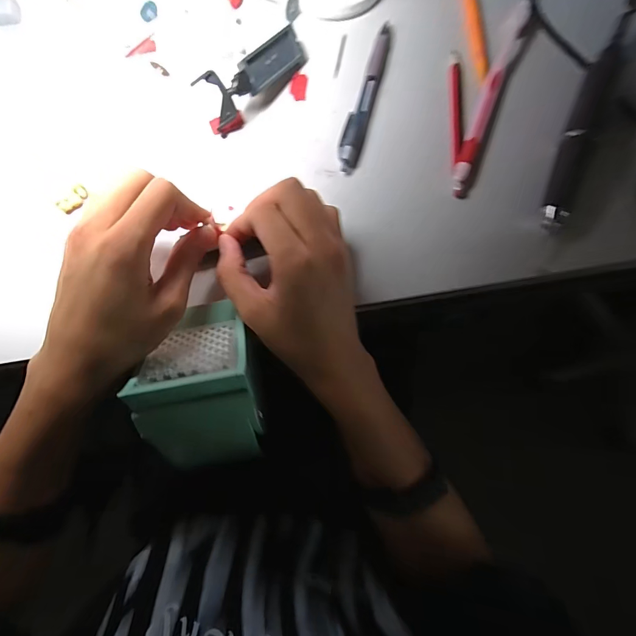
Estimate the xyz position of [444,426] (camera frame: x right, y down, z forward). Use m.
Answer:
(0.510, 0.456, 1.519)

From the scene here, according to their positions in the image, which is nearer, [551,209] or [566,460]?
[551,209]

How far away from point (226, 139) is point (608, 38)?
33.2 cm

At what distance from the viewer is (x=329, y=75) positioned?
1.049 feet

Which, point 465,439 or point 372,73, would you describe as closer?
point 372,73

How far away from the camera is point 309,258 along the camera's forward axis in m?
0.208

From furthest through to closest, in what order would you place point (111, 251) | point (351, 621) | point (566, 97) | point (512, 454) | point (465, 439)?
point (465, 439), point (512, 454), point (566, 97), point (351, 621), point (111, 251)

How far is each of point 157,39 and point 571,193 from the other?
372 millimetres

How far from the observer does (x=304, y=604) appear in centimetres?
29.4

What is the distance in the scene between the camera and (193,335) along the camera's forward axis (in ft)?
0.823

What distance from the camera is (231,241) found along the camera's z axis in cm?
23.9

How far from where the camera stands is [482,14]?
33.8 cm

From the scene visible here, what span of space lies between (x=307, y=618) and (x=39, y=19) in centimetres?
56.8

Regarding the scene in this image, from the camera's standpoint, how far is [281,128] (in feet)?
1.014

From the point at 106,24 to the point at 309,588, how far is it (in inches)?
20.95

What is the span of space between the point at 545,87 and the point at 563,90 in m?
0.014

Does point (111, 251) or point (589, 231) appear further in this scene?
point (589, 231)

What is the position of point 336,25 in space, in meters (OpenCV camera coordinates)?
(0.012, -0.258, 0.328)

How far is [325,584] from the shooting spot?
12.15 inches

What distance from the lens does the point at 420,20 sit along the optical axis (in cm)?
33.3

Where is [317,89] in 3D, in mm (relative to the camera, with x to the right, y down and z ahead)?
(-4, -198, 316)

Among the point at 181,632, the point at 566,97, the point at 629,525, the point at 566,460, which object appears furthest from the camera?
the point at 566,460

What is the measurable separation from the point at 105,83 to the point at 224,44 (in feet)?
0.361
